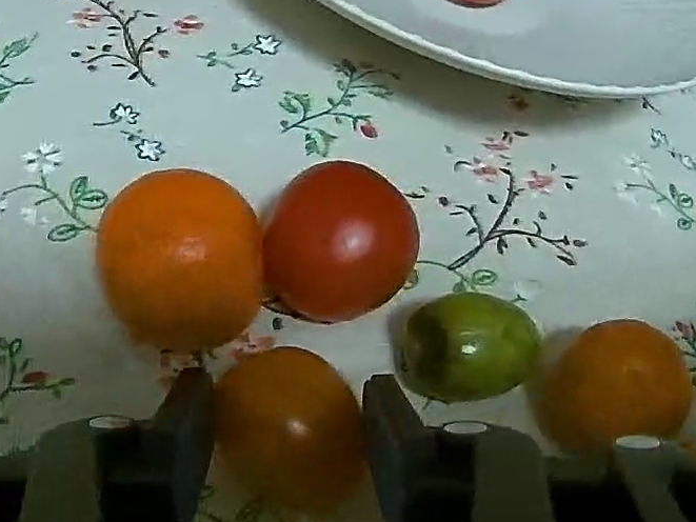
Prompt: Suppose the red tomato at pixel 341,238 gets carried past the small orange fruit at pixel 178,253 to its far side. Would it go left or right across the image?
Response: Left

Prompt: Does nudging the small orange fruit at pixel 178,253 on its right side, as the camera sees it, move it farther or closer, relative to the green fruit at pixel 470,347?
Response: Farther

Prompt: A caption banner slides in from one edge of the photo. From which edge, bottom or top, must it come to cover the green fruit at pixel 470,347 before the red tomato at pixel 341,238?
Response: Bottom

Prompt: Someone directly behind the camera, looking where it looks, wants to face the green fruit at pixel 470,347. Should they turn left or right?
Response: Right

